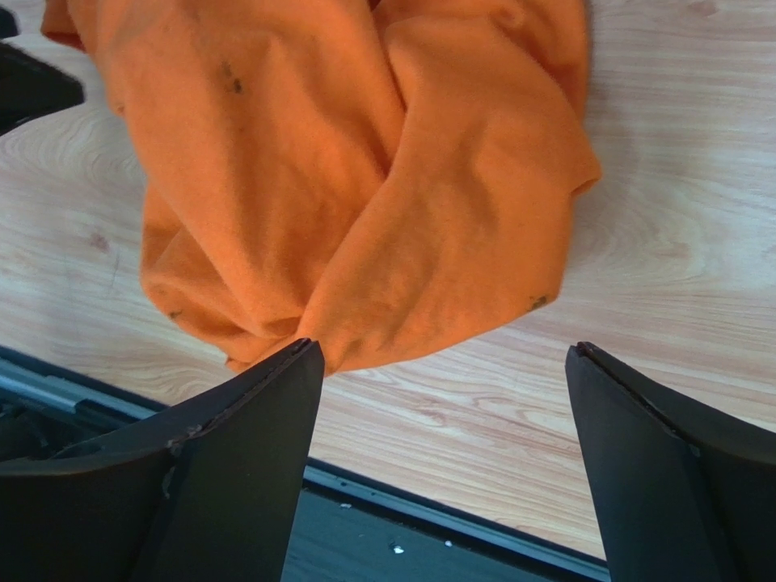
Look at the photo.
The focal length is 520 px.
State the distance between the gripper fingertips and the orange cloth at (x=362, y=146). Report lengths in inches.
3.3 inches
